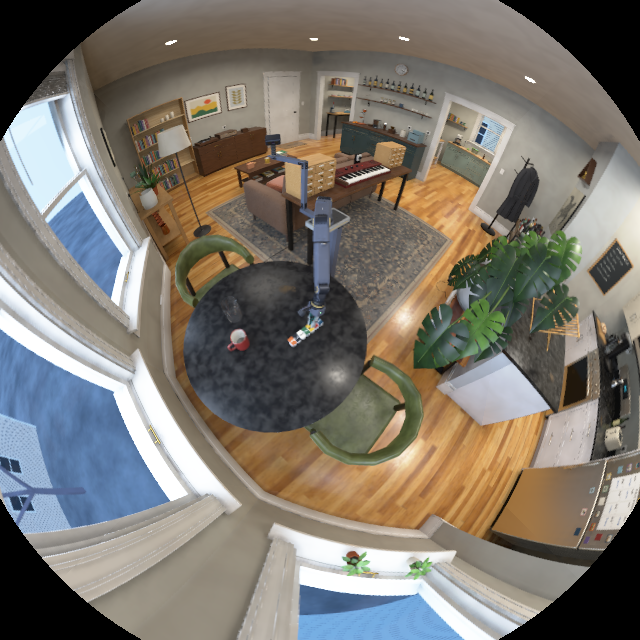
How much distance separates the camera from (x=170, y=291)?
2.14m

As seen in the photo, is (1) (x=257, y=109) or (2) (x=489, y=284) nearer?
(2) (x=489, y=284)

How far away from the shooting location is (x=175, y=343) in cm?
184.6

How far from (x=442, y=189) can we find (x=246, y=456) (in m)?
5.84

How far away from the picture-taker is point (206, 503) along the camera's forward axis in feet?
2.10

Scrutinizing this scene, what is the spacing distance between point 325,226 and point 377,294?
1.48m

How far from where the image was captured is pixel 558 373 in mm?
910

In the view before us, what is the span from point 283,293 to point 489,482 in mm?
2576

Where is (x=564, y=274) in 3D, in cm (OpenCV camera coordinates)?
(111.9, -20.8, 54.2)

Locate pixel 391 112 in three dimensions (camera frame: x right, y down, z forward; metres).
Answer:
(1.570, -4.556, 3.133)

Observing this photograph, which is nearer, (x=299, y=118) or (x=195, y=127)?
(x=195, y=127)

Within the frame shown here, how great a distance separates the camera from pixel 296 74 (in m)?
3.02

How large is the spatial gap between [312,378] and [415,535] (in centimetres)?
159.8

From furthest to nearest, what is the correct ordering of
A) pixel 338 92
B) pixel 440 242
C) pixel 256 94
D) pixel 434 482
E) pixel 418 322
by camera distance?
1. pixel 338 92
2. pixel 256 94
3. pixel 440 242
4. pixel 418 322
5. pixel 434 482

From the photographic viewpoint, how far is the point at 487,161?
153.41 inches

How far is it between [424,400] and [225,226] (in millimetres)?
3176

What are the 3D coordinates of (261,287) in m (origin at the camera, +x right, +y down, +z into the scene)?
(-0.354, -0.196, 1.293)

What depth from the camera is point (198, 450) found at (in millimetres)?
1071

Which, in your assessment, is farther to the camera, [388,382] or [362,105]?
[362,105]

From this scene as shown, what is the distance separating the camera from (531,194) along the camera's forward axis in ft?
6.83

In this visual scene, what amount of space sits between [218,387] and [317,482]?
1101 mm

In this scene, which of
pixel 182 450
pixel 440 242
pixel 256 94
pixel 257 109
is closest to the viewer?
pixel 182 450

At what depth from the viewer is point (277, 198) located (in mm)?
2059
